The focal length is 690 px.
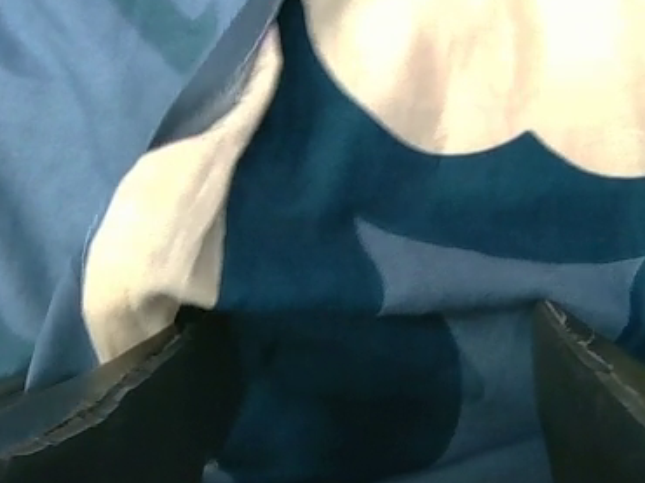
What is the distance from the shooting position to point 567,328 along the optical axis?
12.2cm

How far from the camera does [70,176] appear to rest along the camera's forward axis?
182 mm

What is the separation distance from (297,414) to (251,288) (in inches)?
1.27

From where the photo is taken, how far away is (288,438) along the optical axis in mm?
157

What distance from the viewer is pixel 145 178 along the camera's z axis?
0.137 m

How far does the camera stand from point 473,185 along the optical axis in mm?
146

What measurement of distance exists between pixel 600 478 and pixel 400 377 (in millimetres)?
58

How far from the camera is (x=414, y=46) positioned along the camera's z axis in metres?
0.143

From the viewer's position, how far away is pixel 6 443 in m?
0.083

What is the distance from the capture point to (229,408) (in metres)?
0.154

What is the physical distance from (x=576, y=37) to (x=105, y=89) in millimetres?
111

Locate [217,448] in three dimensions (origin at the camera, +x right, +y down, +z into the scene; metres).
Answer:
(-0.022, 0.044, 0.149)

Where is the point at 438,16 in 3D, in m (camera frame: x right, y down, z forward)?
(0.025, -0.049, 0.146)

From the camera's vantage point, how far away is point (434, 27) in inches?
5.71

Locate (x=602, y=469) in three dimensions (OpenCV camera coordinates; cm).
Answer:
(4.1, 3.3, 9.6)

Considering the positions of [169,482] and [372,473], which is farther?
[372,473]

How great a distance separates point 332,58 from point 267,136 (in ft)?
0.070

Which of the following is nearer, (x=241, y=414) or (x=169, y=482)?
(x=169, y=482)

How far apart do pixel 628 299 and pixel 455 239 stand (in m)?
0.041

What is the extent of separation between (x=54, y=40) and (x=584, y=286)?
143 millimetres
